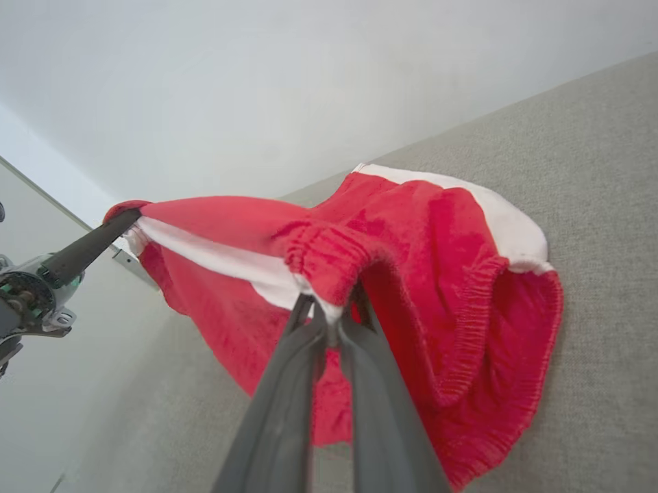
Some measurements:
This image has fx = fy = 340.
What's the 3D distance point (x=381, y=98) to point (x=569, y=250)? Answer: About 18.9 in apart.
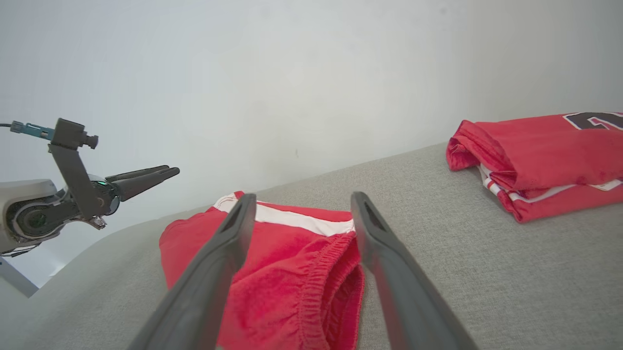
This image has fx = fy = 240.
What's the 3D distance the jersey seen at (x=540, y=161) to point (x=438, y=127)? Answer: About 14.9 in apart.
